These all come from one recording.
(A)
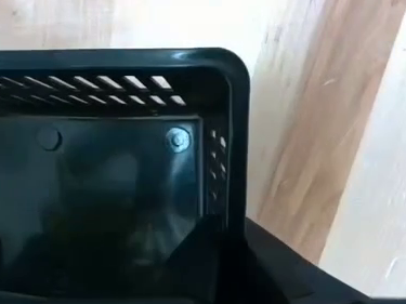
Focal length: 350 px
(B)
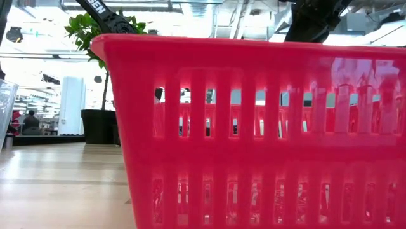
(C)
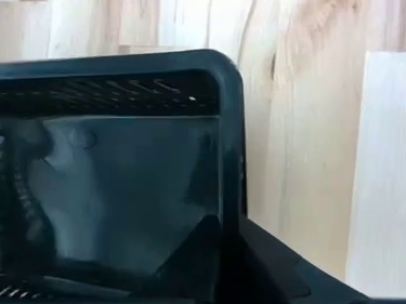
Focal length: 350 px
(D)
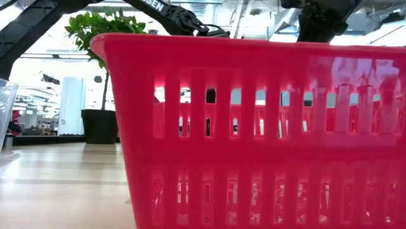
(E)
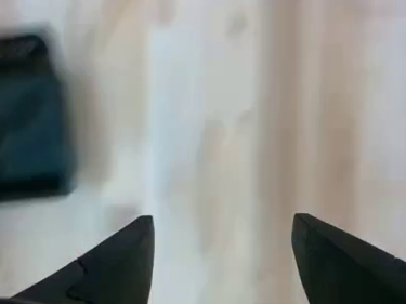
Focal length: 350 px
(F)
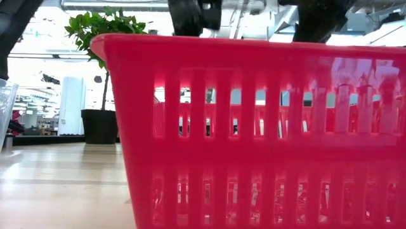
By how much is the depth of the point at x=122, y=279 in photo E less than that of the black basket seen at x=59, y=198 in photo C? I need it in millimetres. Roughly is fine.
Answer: 106 millimeters
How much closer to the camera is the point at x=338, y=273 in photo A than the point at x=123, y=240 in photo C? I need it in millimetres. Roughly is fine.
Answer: 36 millimeters
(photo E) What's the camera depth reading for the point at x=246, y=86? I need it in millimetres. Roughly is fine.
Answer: 286 millimeters
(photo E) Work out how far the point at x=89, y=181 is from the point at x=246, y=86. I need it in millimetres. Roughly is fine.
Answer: 149 millimeters
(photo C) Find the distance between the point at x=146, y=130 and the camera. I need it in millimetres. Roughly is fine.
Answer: 167 millimeters
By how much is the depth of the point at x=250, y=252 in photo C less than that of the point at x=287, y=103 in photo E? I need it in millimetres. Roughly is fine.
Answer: 209 millimeters
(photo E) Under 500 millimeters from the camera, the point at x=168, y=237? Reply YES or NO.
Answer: YES
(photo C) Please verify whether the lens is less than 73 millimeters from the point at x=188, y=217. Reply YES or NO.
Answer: NO
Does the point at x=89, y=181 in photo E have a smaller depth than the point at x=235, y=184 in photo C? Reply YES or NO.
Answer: NO
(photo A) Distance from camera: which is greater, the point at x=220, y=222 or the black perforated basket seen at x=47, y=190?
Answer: the black perforated basket seen at x=47, y=190
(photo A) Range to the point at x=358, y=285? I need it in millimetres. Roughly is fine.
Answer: 136 millimeters
